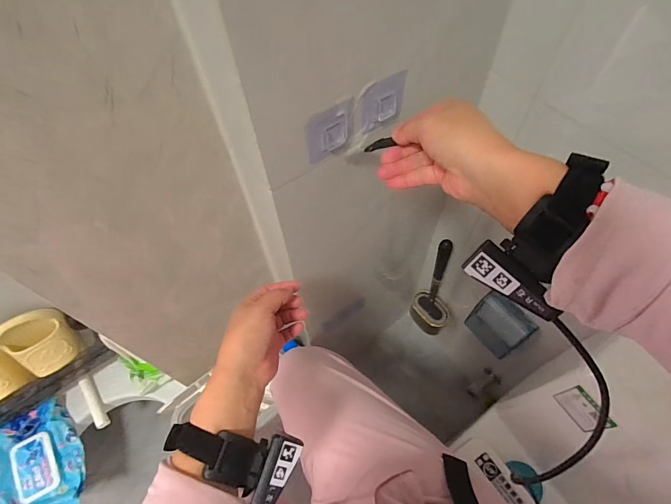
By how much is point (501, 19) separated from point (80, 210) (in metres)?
0.49

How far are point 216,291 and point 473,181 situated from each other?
0.44m

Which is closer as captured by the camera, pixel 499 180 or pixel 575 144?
pixel 499 180

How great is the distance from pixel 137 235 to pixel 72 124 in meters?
0.15

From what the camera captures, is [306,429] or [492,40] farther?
[306,429]

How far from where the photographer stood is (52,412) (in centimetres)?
80.5

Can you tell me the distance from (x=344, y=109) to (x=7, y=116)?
0.867 feet

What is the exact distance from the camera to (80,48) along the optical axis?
0.28 metres

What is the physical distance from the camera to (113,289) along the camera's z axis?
0.47 m

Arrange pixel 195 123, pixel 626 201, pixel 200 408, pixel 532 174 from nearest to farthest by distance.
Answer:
pixel 626 201 → pixel 532 174 → pixel 200 408 → pixel 195 123

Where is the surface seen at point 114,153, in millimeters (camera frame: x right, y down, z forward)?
(-202, -90, 345)

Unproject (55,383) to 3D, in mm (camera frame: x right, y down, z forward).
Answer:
(-618, 290, 834)

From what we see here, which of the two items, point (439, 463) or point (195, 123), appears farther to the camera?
point (439, 463)

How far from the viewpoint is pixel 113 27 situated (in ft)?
0.93

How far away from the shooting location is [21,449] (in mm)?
766

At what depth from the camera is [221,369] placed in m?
0.32

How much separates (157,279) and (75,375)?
547 millimetres

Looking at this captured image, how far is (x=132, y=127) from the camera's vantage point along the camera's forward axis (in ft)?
1.11

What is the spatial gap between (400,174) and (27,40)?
28.9 cm

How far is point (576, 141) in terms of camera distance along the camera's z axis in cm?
41.1

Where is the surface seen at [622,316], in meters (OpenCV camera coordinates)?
(0.171, 0.038, 0.225)

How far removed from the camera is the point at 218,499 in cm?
27.7

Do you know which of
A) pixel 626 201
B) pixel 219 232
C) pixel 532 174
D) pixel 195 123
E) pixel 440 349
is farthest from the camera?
pixel 440 349
